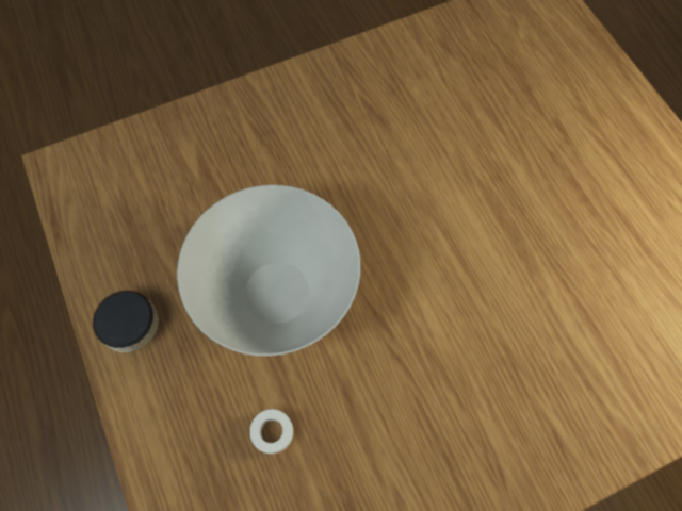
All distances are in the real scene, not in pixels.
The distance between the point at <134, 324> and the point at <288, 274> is 9.0 inches.
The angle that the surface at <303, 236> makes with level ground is 55°.
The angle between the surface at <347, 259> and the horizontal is 62°.
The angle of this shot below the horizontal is 68°.
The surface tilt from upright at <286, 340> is 34°.
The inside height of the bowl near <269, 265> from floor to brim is 4.4 inches.
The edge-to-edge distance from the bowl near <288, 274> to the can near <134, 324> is 3.4 inches.
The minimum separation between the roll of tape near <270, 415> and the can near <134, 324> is 7.6 inches.
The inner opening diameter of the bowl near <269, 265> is 9.3 inches.
